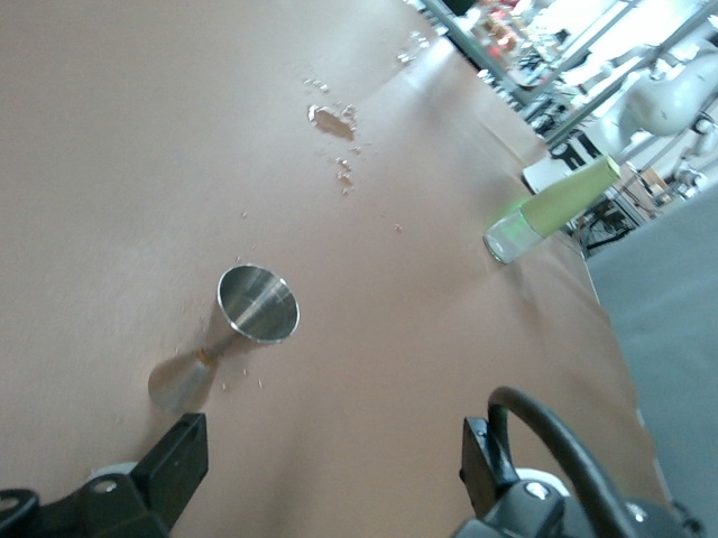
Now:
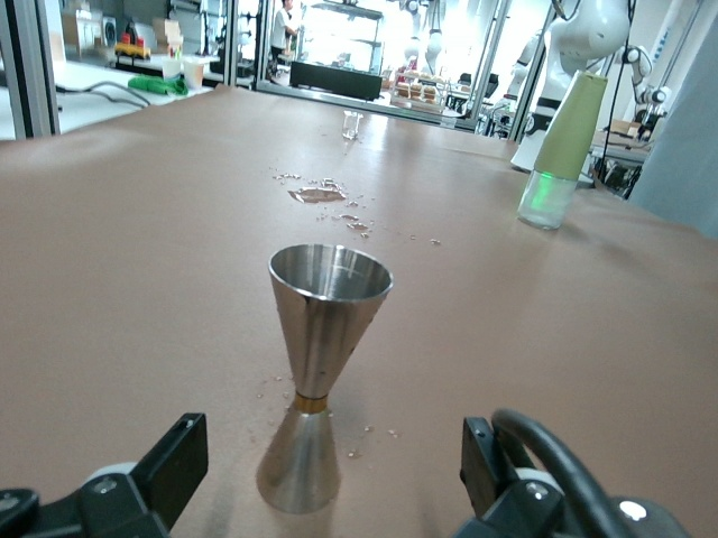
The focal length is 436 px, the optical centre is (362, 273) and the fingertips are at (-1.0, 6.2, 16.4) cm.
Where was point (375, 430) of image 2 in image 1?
[249, 376]
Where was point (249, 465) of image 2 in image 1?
[150, 361]
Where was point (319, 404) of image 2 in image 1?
[212, 364]
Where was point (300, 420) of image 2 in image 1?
[195, 364]
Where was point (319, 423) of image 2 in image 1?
[207, 371]
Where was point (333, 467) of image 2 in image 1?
[204, 394]
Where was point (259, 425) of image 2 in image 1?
[171, 335]
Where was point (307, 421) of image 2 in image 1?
[200, 367]
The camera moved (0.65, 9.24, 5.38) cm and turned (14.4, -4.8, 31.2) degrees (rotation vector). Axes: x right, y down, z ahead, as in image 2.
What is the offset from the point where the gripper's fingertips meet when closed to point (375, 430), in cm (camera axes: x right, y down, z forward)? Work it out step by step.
Match in image 1: (249, 376)
Lens distortion: small
With the camera's turn undone = (249, 376) rotated by (-14.4, 4.8, -31.2) degrees = (382, 534)
Shift in y = 534 − 430 = 104 px
Pixels from centre = 534 − 273 = 261 px
Depth = (focal length × move down − pixels from centre × move ahead) / shift = (436 × 9.24 − 261 × 5.38) / 104 = (4028.64 − 1404.18) / 104 = 2624.46 / 104 = 25.2 cm
Right of the camera = (x − centre x) × depth / focal length = (375 − 362) × 25.2 / 436 = 0.8 cm
Down from the camera = (y − centre y) × depth / focal length = (430 − 273) × 25.2 / 436 = 9.1 cm
Offset = (right, down, depth) − fingertips = (0.8, 9.1, 25.2) − (-1.0, 6.2, 16.4) = (1.8, 2.9, 8.8) cm
Is that point where the fingertips would close? no
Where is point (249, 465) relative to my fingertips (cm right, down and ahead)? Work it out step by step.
Match in image 1: (150, 361)
Lens distortion: small
With the camera's turn undone = (150, 361) rotated by (-14.4, 4.8, -31.2) degrees = (282, 574)
Shift in y = 574 − 465 = 109 px
Pixels from centre = 574 − 273 = 301 px
Depth = (focal length × move down − pixels from centre × move ahead) / shift = (436 × 9.24 − 301 × 5.38) / 109 = (4028.64 − 1619.38) / 109 = 2409.26 / 109 = 22.1 cm
Right of the camera = (x − centre x) × depth / focal length = (249 − 362) × 22.1 / 436 = -5.7 cm
Down from the camera = (y − centre y) × depth / focal length = (465 − 273) × 22.1 / 436 = 9.7 cm
Offset = (right, down, depth) − fingertips = (-5.7, 9.7, 22.1) − (-1.0, 6.2, 16.4) = (-4.7, 3.5, 5.7) cm
Is that point where the fingertips would close? no
